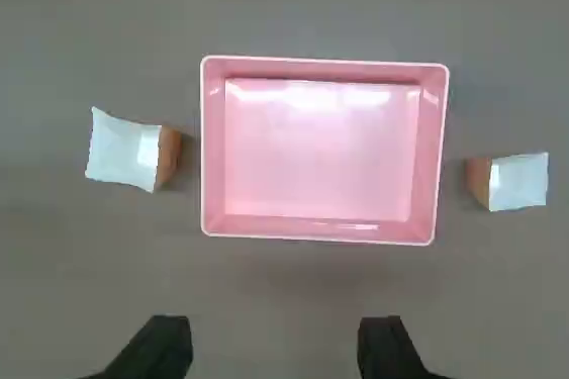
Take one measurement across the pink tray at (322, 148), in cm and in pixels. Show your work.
Physical size ≈ 32.3 cm
Edge pixels: (202, 145), (439, 155)
Size in the image = sqrt((439 - 202)^2 + (155 - 145)^2) = 237 px
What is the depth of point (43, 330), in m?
0.690
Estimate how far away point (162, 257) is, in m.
0.658
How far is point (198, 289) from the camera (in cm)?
66.7
